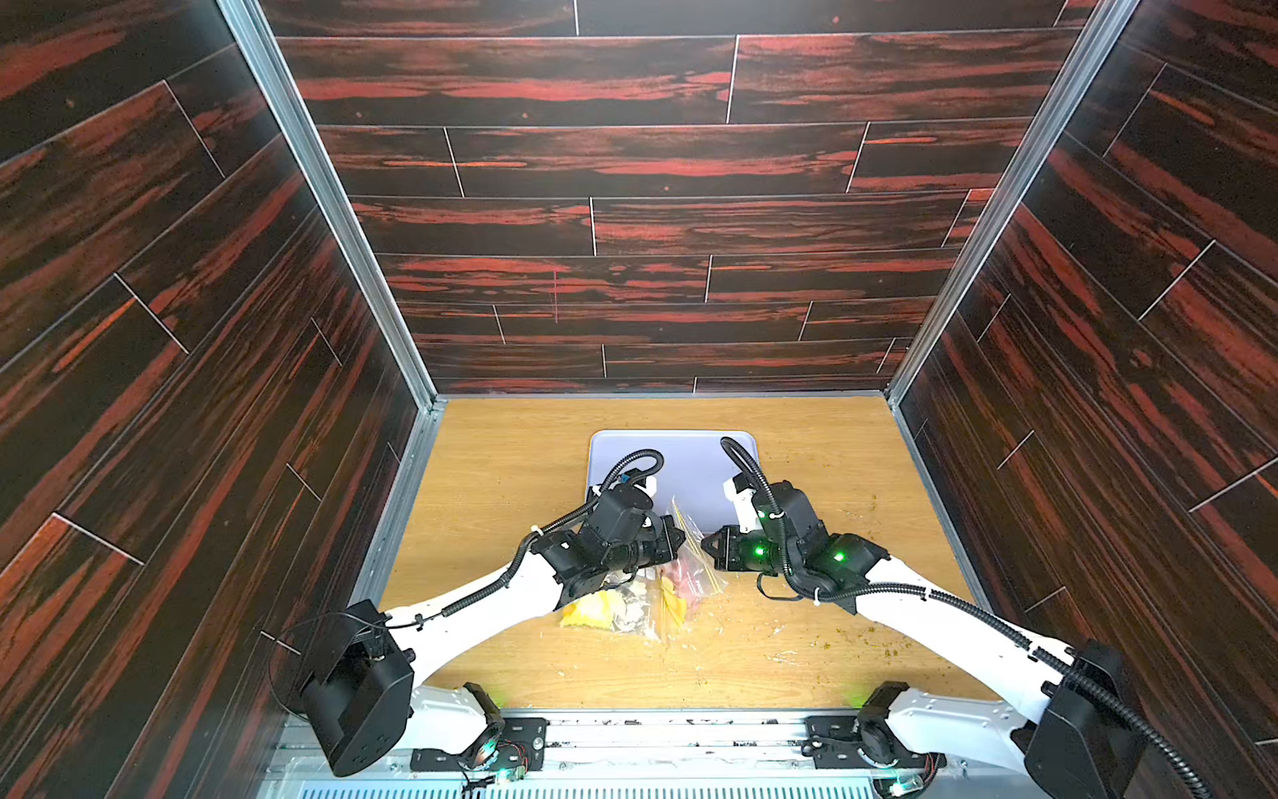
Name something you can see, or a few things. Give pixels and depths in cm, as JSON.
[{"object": "aluminium front base rail", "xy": [596, 754], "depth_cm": 75.7}]
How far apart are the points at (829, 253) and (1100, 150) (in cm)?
38.6
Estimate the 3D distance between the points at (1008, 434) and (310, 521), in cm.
123.1
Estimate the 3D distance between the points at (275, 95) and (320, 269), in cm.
25.0
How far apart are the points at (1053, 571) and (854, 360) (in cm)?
57.9
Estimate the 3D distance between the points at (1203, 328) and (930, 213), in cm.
44.9
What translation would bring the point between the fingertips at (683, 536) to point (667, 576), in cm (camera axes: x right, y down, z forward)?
-2.3, 7.6, 4.1
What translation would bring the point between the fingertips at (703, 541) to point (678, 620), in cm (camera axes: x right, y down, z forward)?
-3.7, 15.0, 5.7
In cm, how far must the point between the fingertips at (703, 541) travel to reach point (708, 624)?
17.5
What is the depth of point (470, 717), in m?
0.613
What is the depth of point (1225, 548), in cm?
55.4
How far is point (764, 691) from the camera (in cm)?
80.6
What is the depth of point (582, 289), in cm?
99.0
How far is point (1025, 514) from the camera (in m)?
0.838
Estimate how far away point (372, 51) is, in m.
0.710
